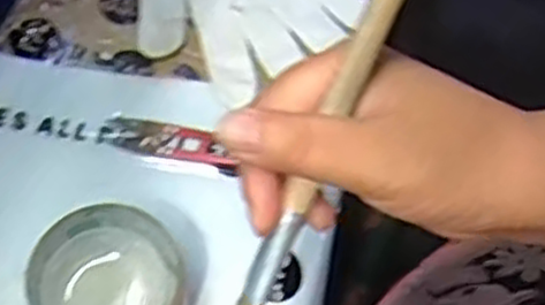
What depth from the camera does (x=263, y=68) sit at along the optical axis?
558 mm

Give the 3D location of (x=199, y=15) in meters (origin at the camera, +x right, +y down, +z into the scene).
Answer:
(-0.050, -0.094, 0.577)

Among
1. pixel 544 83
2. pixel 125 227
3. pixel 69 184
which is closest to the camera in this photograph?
pixel 125 227

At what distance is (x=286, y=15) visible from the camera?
1.902 feet

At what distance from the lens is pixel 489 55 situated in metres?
0.789

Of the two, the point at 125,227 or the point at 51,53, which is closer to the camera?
the point at 125,227

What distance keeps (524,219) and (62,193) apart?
0.309 metres

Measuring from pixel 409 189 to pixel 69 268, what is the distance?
0.232m

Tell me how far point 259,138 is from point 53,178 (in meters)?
0.272

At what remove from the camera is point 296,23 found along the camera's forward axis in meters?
0.578

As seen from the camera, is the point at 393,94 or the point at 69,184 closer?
the point at 393,94

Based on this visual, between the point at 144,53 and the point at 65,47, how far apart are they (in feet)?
0.177

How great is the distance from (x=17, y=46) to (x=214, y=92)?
0.137 metres

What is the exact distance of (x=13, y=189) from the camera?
1.691 ft

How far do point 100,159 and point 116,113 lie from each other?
33 mm

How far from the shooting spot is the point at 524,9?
0.723 meters

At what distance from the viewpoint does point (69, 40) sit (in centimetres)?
57.1

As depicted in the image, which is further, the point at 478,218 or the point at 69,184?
the point at 69,184

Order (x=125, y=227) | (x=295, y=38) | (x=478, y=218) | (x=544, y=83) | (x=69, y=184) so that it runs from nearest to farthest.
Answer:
(x=478, y=218) < (x=125, y=227) < (x=69, y=184) < (x=295, y=38) < (x=544, y=83)

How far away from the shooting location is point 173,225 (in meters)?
0.506

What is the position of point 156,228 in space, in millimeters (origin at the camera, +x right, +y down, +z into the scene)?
(-63, 41, 457)

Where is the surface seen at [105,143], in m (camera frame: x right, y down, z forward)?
(-0.106, -0.006, 0.531)

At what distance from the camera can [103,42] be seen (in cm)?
57.1
